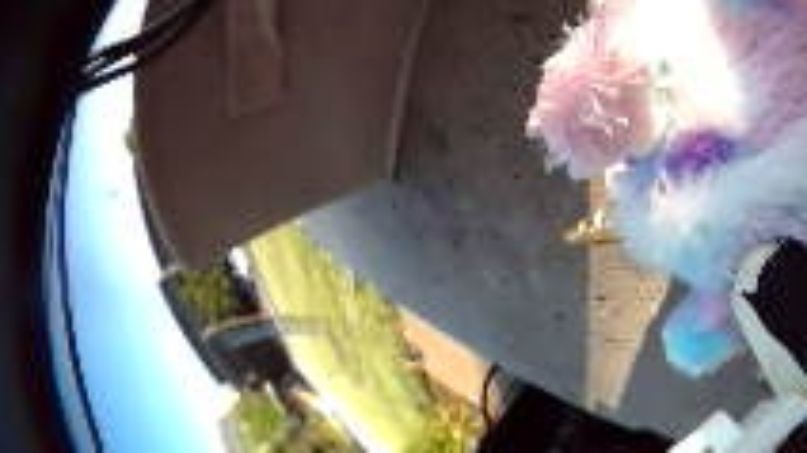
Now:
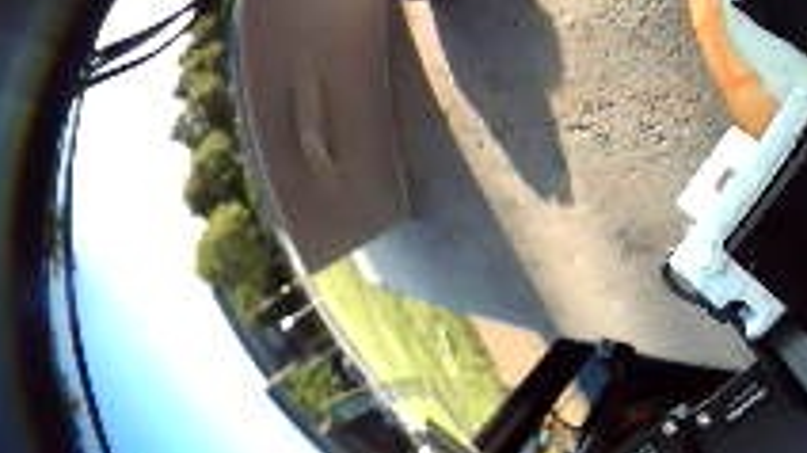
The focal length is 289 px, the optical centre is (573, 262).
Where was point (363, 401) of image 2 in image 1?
[258, 330]
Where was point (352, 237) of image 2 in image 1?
[279, 208]
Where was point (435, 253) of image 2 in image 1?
[412, 244]
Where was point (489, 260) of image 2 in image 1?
[522, 303]
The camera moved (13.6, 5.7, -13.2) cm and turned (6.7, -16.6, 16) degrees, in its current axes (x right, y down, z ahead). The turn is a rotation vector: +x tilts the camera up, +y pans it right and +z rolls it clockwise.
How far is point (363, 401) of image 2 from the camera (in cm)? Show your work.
In image 1: (258, 330)
Lens distortion: too large to triangulate
Estimated depth: about 166.8 cm
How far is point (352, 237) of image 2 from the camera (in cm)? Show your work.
In image 1: (279, 208)
Lens distortion: too large to triangulate
Estimated depth: about 29.4 cm
